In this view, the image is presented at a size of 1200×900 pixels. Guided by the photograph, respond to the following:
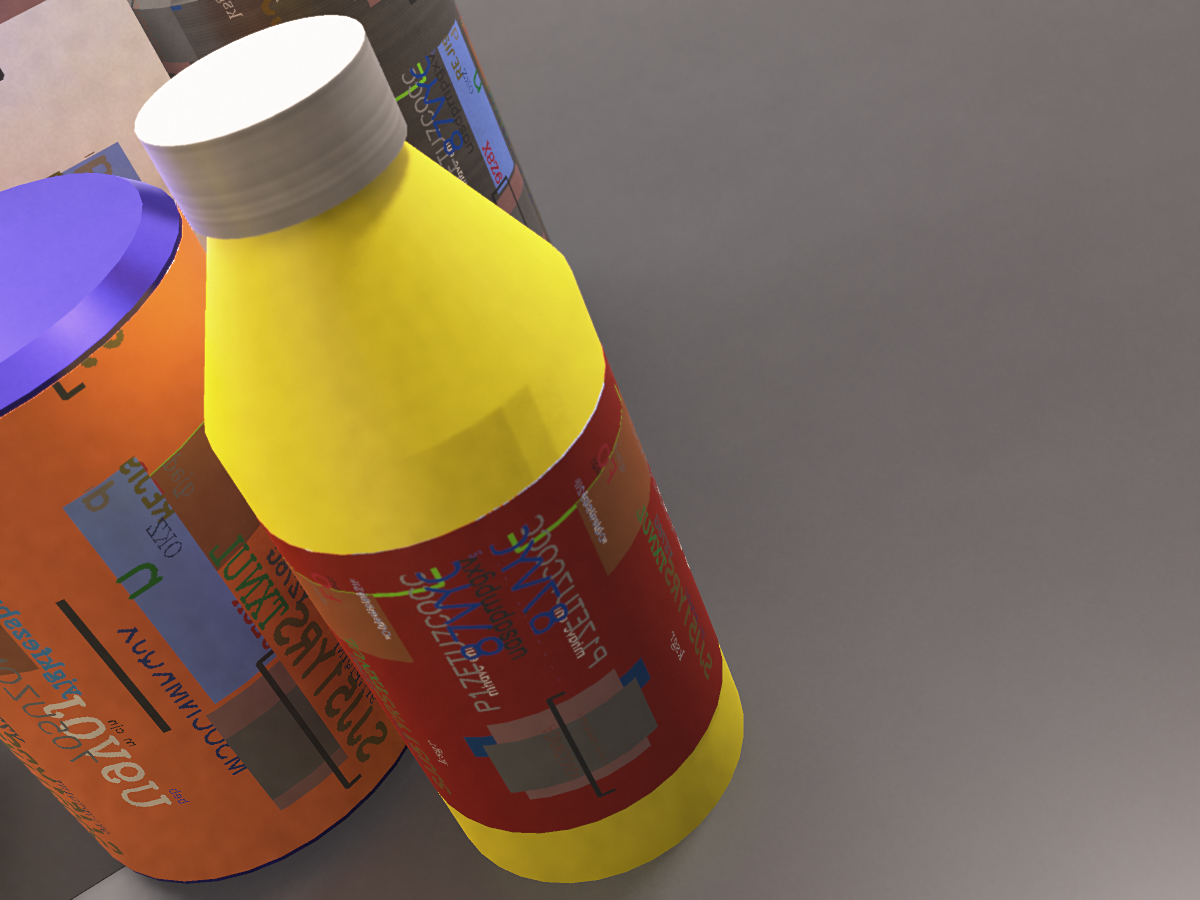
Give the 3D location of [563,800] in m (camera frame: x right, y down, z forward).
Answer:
(-0.006, 0.054, 0.212)

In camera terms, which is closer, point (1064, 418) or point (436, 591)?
point (436, 591)

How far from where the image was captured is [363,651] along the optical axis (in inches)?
7.80

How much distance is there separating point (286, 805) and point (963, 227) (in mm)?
205

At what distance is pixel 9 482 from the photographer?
18.9 centimetres

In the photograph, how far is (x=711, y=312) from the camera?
33.7cm

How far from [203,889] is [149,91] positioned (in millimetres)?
153

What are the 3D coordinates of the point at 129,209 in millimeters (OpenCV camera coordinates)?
(-72, -37, 211)

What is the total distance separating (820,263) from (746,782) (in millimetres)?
151

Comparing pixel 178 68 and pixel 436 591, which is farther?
pixel 178 68

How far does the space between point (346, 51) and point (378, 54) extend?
129 millimetres

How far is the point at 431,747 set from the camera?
211mm

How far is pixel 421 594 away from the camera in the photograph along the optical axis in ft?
0.60

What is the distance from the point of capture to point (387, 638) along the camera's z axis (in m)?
0.19

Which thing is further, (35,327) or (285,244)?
(35,327)

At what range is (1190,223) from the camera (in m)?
0.30

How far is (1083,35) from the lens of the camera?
1.249 feet
